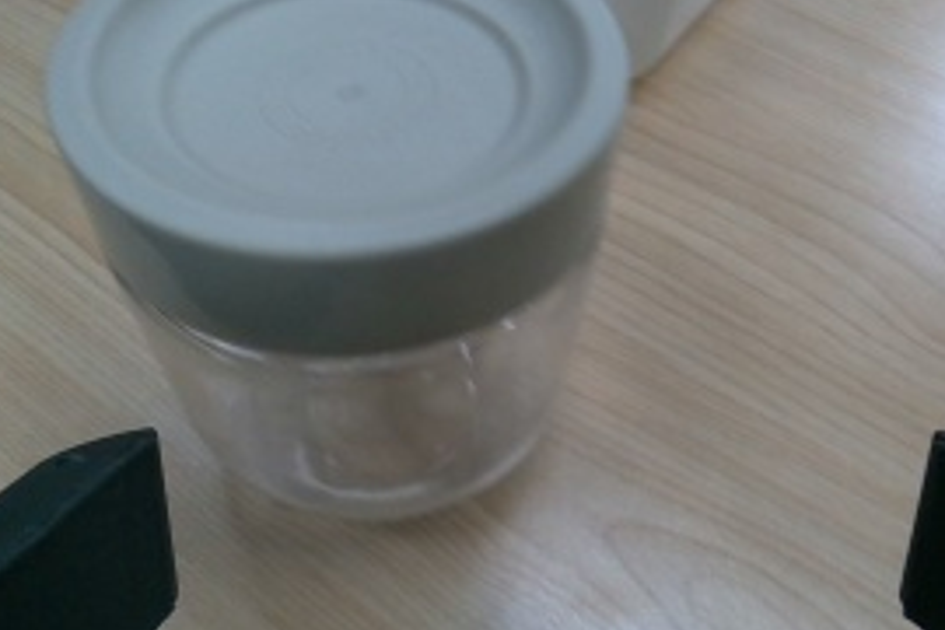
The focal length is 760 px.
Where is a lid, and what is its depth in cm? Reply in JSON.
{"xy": [337, 148], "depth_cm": 10.3}
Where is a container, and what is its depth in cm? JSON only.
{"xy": [652, 29], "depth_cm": 21.9}
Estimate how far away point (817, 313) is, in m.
0.194
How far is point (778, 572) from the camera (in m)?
0.157
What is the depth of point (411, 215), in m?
0.086
